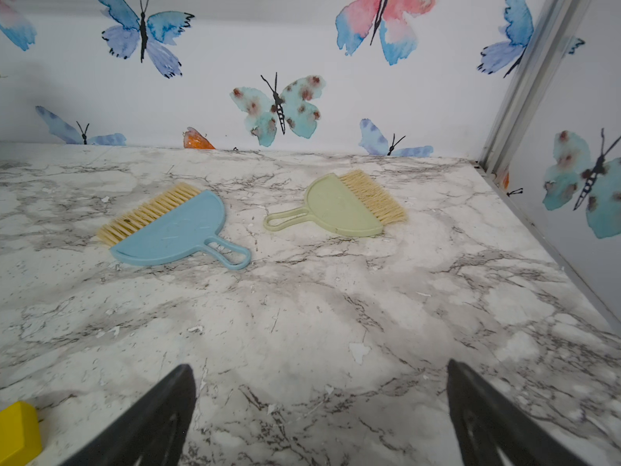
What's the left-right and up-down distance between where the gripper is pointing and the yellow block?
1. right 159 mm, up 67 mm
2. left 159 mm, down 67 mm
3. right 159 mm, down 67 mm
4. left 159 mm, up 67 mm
2. left 159 mm, down 67 mm

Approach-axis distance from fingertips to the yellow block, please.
12 mm

